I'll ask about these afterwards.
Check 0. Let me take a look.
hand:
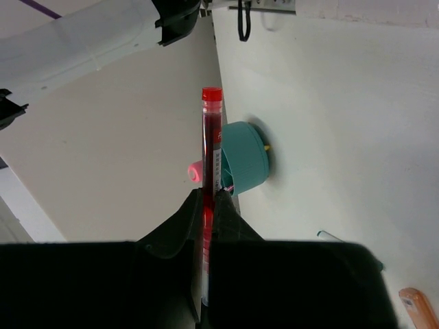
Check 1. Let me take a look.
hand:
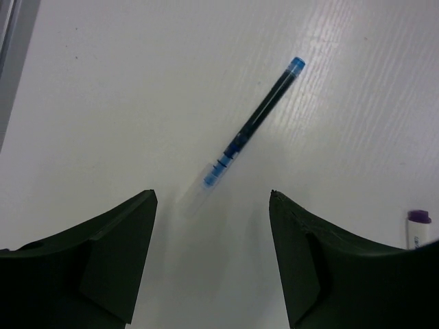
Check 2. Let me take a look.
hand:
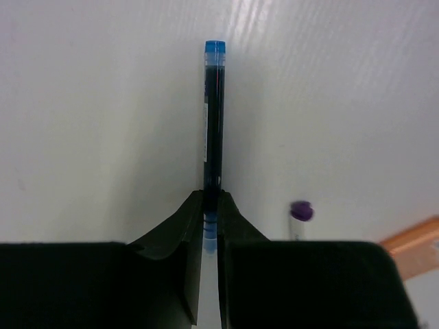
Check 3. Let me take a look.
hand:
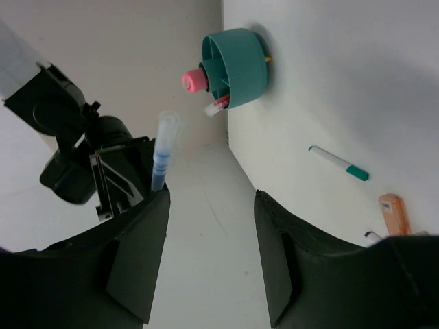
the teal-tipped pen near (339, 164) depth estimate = 41.3 centimeters
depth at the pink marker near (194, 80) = 51.6 centimeters
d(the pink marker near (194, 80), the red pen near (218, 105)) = 7.7 centimeters
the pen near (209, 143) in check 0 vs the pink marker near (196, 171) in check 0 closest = the pen
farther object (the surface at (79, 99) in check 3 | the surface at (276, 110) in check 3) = the surface at (276, 110) in check 3
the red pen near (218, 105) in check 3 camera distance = 56.8 centimeters
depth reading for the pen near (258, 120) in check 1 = 19.6 centimeters
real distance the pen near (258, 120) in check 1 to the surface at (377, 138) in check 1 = 8.3 centimeters
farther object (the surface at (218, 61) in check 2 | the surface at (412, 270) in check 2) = the surface at (412, 270) in check 2
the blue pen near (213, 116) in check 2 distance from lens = 12.7 centimeters
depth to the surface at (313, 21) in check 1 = 18.7 centimeters
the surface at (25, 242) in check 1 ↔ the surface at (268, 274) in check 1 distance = 21.4 centimeters
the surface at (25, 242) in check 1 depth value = 23.7 centimeters
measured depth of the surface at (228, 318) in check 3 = 70.6 centimeters
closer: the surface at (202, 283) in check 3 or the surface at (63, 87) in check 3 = the surface at (63, 87) in check 3
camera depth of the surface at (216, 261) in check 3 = 80.2 centimeters
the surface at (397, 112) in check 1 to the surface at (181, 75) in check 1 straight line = 15.5 centimeters
